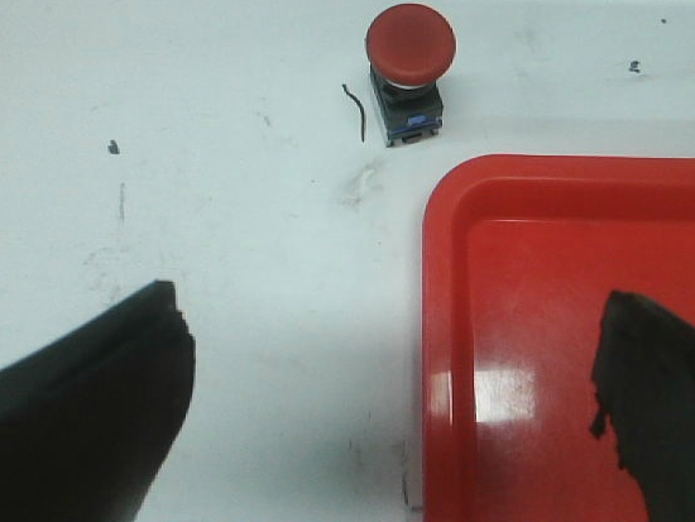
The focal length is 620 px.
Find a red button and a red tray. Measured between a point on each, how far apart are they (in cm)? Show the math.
Red button: at (411, 41), depth ≈ 26.1 cm
Red tray: at (532, 238), depth ≈ 30.9 cm
Difference across the image ≈ 10.6 cm
Depth difference = 30.9 − 26.1 = 4.8 cm
Straight-line distance = √(difference across the image² + depth difference²) = √(10.6² + 4.8²) = 11.6 cm
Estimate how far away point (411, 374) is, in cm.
28.9
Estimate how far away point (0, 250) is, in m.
0.302
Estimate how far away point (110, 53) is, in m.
0.337
